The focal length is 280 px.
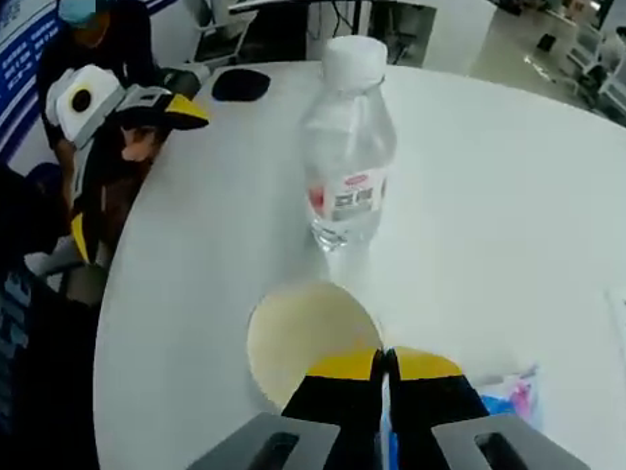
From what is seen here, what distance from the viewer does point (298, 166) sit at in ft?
1.039

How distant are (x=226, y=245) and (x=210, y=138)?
0.174 metres

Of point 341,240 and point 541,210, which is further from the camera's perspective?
point 541,210

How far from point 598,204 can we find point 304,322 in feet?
1.449

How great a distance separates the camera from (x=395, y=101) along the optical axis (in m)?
0.379

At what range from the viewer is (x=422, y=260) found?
24.5 cm

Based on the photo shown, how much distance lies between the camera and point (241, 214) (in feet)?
0.939

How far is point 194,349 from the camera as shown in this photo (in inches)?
8.60

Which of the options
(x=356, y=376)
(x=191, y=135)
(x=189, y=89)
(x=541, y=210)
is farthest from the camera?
(x=189, y=89)

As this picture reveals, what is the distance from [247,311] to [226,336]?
0.092ft

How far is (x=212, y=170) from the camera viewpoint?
1.062 feet

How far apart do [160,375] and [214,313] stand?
81 mm

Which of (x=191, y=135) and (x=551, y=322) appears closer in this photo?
(x=551, y=322)

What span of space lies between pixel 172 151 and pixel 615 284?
0.606m

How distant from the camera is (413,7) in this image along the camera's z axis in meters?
1.293

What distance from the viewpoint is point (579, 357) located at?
168 millimetres

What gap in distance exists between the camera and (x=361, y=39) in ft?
0.387

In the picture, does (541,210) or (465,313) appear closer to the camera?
(465,313)

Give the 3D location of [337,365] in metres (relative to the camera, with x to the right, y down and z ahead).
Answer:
(0.007, 0.046, 0.094)

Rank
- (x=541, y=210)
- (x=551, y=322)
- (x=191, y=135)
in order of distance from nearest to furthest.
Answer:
(x=551, y=322) < (x=541, y=210) < (x=191, y=135)

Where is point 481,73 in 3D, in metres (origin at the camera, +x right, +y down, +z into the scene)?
(1.378, -1.420, 1.866)

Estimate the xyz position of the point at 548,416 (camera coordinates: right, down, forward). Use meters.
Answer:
(0.192, 0.169, 0.148)

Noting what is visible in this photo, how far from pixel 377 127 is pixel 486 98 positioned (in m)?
0.400
